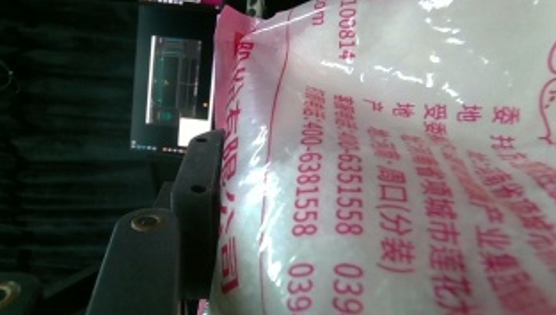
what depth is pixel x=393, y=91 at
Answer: Approximately 12.1 centimeters.
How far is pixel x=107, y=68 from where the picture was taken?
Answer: About 170.8 centimeters from the camera.
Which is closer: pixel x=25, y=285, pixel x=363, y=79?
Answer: Going with pixel x=25, y=285.
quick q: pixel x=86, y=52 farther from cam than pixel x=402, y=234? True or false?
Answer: true
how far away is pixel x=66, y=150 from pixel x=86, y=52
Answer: Approximately 47.2 centimeters.
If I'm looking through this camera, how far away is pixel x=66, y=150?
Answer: 177.0 centimeters from the camera.
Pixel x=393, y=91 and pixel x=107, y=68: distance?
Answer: 182.5 centimeters or so.
